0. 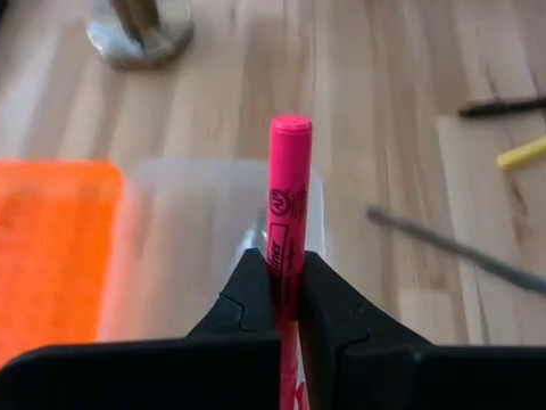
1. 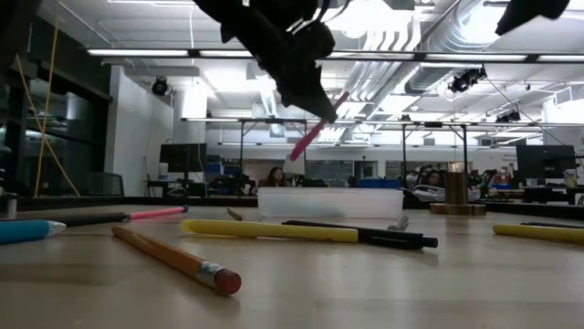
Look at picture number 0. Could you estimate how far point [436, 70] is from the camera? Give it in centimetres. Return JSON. {"result_cm": 33.4}
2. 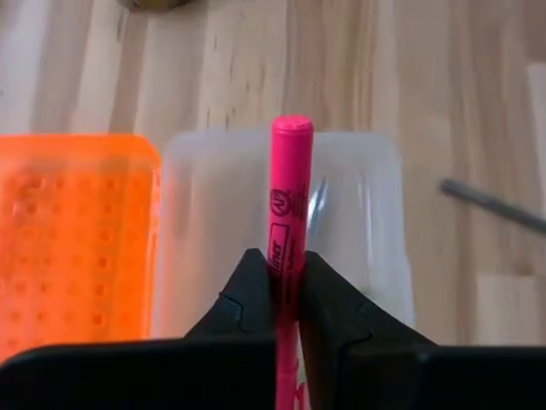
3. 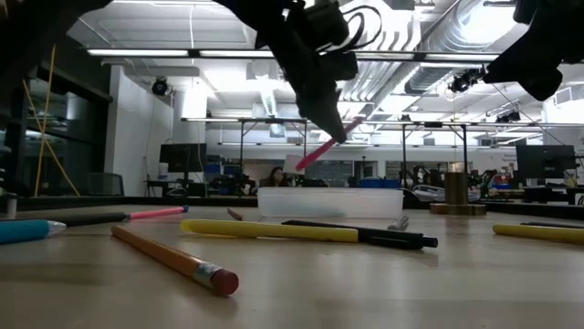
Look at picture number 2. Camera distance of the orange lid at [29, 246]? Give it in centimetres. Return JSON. {"result_cm": 22.2}
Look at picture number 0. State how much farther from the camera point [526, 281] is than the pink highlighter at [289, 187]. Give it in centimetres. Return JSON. {"result_cm": 17.3}
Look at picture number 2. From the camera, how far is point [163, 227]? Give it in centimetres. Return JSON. {"result_cm": 22.6}
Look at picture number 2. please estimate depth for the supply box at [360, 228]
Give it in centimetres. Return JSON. {"result_cm": 23.2}
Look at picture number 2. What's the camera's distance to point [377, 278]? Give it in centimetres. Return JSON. {"result_cm": 22.6}
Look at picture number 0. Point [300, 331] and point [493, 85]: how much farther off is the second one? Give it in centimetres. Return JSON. {"result_cm": 23.5}
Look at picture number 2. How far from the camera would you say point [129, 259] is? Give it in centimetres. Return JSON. {"result_cm": 22.4}
